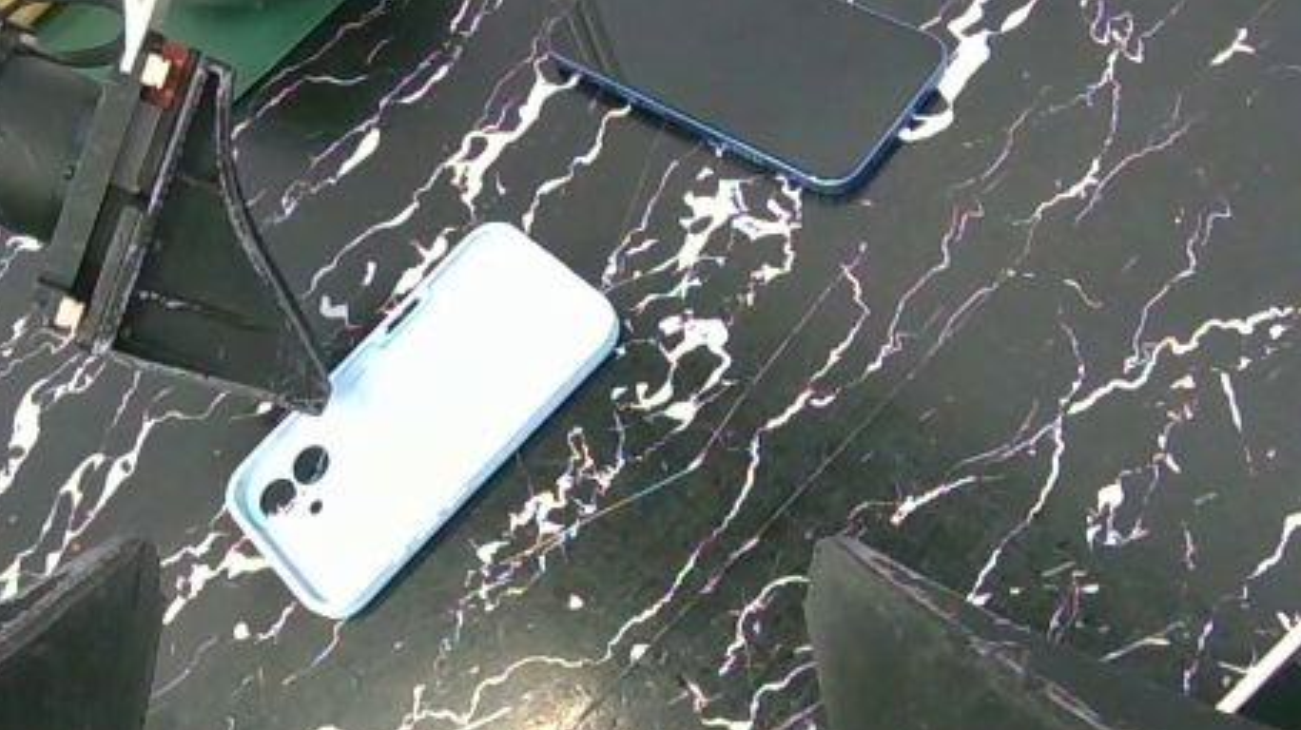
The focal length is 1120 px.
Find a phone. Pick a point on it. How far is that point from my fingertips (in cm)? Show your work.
Where the fingertips would meet: pixel (480, 563), depth ≈ 14.9 cm
Phone: pixel (503, 332), depth ≈ 41.4 cm
Ahead = object depth − fingertip depth = 41.4 − 14.9 = 26.5 cm
Right of the fingertips ≈ 0.5 cm
Down from the fingertips ≈ -5.1 cm
Total distance = √(ahead² + right² + down²) = √(26.5² + 0.5² + (-5.1)²) = 27.0 cm
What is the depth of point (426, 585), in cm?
38.8
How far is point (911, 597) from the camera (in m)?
0.116
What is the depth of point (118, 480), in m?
0.456
